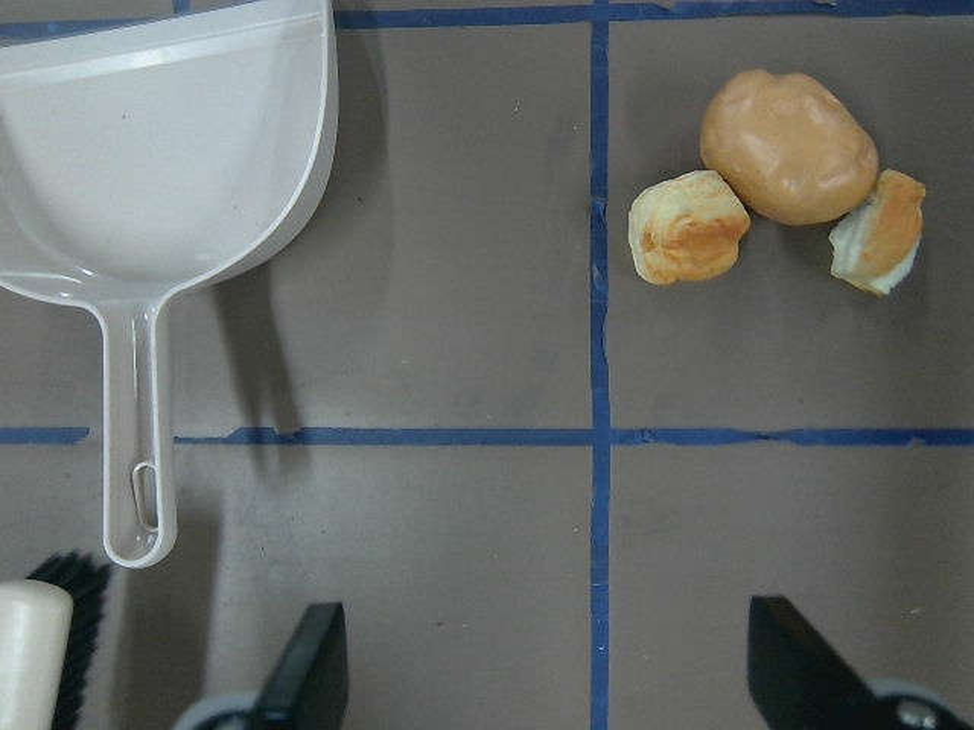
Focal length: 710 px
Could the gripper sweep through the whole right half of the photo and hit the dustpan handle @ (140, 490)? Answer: no
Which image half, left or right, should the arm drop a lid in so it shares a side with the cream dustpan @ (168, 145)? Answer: left
